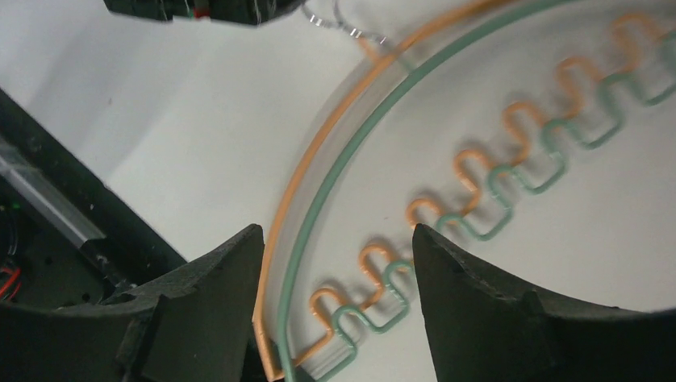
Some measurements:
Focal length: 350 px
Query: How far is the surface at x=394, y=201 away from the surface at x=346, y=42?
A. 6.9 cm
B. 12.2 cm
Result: B
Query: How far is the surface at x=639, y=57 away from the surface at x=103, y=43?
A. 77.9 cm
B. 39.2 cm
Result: B
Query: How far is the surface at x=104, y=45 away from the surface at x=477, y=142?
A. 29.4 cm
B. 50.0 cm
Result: A
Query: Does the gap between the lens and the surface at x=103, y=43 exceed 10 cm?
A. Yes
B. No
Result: A
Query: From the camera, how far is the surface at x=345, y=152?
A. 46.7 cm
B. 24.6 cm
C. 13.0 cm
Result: B
